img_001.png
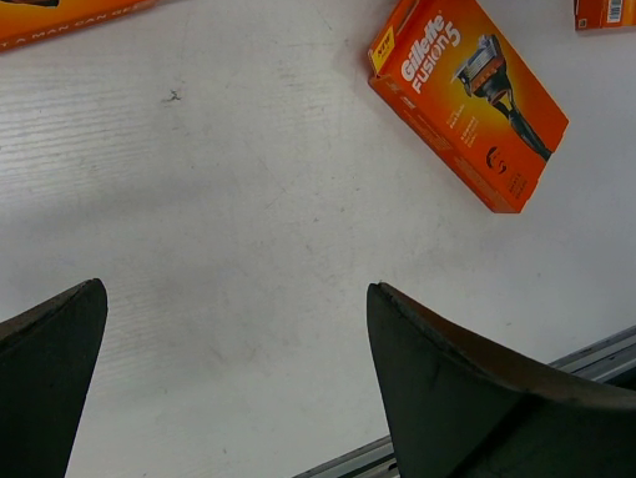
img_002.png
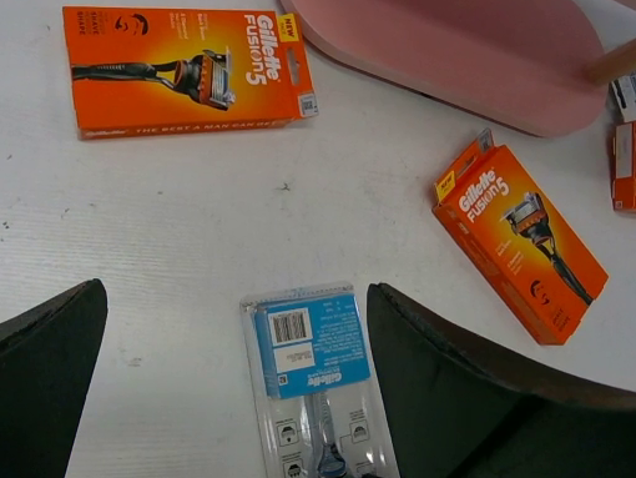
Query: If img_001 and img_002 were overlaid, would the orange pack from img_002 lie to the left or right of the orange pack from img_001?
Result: Left.
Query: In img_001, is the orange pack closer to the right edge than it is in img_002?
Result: Yes.
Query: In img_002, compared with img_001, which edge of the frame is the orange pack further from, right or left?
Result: Right.
